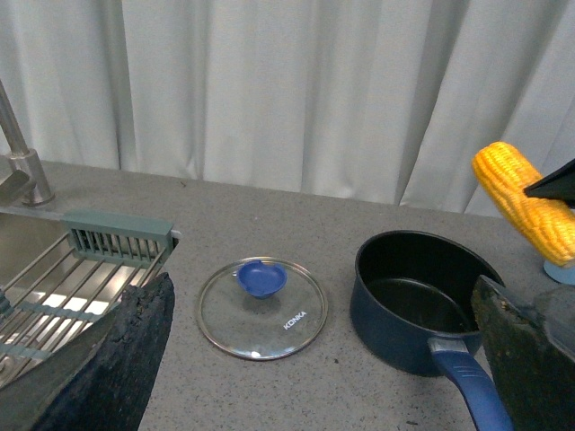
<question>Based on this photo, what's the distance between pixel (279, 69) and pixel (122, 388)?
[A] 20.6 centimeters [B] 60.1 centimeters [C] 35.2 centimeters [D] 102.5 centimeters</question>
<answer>B</answer>
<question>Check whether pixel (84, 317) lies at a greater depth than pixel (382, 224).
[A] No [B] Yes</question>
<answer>A</answer>
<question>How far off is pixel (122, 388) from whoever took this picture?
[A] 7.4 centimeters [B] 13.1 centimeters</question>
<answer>A</answer>
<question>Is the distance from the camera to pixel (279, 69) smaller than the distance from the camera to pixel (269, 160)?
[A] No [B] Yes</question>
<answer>B</answer>
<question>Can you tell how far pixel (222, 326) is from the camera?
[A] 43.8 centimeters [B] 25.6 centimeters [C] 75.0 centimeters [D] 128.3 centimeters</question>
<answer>A</answer>
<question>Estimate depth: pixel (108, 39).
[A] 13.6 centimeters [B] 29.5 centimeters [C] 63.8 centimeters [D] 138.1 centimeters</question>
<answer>C</answer>
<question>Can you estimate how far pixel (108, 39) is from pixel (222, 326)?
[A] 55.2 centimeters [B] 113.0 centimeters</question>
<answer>A</answer>
